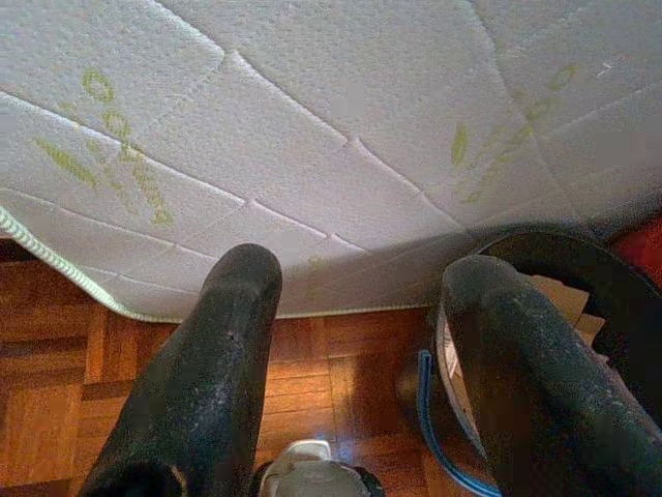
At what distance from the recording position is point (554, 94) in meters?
0.282

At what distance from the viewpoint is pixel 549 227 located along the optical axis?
0.481m

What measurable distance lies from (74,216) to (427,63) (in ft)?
1.019

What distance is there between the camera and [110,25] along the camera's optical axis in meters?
0.207

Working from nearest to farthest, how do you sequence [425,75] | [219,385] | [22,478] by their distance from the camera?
[219,385], [425,75], [22,478]

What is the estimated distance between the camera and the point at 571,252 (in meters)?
0.489

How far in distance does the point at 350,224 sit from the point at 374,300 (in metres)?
0.261

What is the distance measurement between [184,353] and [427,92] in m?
0.251

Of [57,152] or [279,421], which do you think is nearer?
[57,152]

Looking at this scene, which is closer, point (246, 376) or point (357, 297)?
point (246, 376)

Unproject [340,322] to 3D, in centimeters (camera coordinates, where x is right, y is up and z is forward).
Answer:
(1.5, -11.4, 69.2)

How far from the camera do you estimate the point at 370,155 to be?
32.2 cm

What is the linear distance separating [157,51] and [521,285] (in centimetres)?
22.3

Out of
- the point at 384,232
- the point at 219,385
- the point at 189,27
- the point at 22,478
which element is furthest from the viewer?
the point at 22,478

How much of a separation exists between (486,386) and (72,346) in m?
0.696

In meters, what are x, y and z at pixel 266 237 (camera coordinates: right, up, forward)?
(-0.066, 0.015, 0.427)

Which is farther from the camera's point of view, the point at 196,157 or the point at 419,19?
the point at 196,157

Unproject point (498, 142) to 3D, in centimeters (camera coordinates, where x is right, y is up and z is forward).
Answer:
(12.9, 8.6, 32.4)

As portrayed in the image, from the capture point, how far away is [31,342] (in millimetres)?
630

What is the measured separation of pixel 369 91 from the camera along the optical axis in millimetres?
262

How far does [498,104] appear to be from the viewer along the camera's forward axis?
11.23 inches

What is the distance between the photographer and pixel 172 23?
0.687 ft
